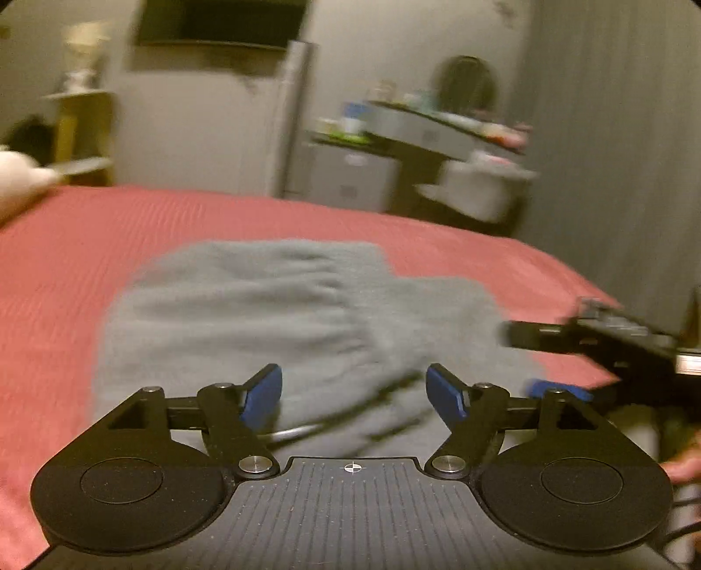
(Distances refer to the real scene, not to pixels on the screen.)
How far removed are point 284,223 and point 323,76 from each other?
143.6 centimetres

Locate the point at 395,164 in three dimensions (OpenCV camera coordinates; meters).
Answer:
(0.201, -0.632, 1.538)

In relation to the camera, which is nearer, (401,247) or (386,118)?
(401,247)

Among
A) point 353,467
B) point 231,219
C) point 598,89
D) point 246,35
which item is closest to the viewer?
point 353,467

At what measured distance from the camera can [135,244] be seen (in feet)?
1.226

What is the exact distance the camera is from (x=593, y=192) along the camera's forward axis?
3.946 ft

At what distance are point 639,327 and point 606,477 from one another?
0.476 ft

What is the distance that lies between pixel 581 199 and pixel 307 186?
1.315 m

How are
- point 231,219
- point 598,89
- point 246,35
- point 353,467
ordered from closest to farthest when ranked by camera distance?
point 353,467 → point 231,219 → point 598,89 → point 246,35

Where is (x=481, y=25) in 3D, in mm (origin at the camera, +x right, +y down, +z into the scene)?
(804, -1700, 1471)

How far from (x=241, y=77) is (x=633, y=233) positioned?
6.771 ft

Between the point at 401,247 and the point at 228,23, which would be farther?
the point at 228,23

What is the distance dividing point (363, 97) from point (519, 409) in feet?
6.172

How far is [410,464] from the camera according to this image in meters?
0.063

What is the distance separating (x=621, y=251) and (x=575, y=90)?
917 millimetres

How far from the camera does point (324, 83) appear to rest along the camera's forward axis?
152.4 cm

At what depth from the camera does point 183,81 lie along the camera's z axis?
1393 millimetres

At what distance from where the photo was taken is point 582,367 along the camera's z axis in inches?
14.02

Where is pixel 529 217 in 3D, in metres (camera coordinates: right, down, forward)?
(0.959, -0.419, 1.615)

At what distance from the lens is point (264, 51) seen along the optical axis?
55.56 inches

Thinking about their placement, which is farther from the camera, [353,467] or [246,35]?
[246,35]

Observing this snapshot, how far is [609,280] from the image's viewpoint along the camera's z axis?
1.106 m

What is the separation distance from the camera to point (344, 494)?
0.054 metres
